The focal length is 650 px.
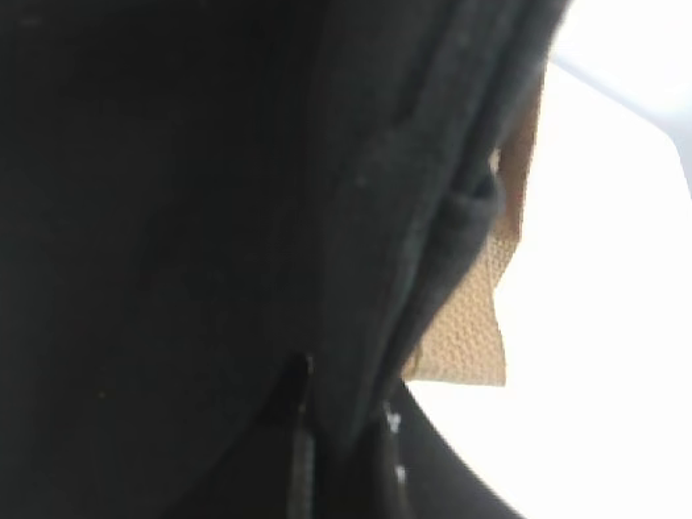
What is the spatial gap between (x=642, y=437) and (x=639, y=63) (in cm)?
38.4

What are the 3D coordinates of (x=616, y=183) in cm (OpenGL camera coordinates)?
(20.2, 5.7, -49.1)

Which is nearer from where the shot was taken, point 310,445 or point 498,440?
point 310,445

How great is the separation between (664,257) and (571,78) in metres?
0.220

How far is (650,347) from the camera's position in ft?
1.242

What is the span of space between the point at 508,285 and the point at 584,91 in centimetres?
30.5

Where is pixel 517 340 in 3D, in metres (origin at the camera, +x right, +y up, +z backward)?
(0.087, -0.041, -0.336)

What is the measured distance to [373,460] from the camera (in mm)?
84

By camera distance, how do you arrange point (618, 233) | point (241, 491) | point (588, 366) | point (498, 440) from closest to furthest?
point (241, 491), point (498, 440), point (588, 366), point (618, 233)

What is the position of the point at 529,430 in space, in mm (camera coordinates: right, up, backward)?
(82, -77, -300)

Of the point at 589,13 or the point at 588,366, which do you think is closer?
the point at 588,366

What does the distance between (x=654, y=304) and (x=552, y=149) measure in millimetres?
140

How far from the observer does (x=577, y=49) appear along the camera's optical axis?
59.6cm

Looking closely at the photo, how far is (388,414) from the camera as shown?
9.4 centimetres

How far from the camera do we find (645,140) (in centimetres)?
56.6

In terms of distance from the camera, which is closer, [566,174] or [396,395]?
[396,395]

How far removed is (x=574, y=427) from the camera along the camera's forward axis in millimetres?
313

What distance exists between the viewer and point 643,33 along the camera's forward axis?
0.568m

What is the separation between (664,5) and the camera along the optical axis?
1.798ft

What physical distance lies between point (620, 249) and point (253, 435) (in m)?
0.395

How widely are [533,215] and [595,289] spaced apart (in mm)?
59

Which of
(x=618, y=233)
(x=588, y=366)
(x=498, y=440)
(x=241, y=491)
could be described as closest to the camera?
(x=241, y=491)

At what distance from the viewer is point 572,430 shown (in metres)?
0.311
